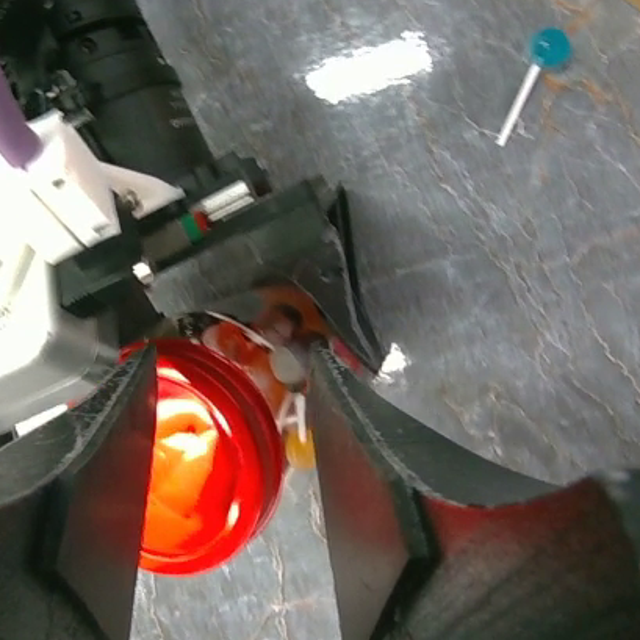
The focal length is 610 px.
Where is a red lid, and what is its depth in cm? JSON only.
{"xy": [218, 445], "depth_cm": 15.7}
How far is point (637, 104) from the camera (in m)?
0.225
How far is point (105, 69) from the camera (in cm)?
19.0
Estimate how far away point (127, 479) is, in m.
0.102
